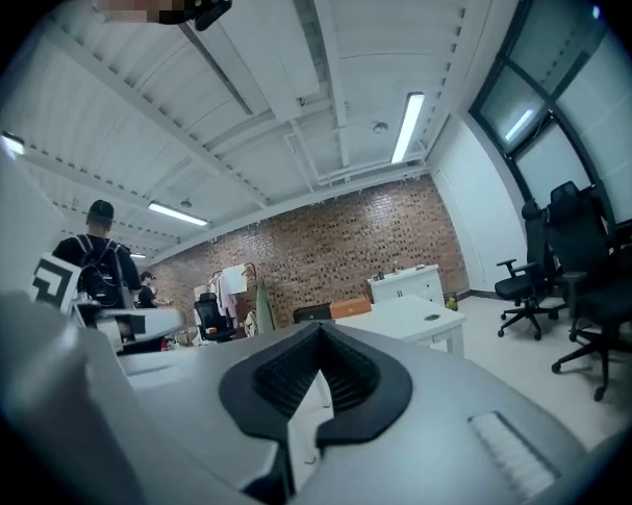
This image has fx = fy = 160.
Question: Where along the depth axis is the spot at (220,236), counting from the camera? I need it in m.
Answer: 3.38 meters

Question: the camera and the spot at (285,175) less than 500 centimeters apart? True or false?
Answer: true

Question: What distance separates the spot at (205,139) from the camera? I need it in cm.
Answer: 146 centimeters

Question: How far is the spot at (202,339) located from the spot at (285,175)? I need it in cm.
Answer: 309 centimeters

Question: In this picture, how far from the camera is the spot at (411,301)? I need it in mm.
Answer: 801 millimeters

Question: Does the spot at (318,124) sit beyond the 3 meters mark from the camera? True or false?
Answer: false

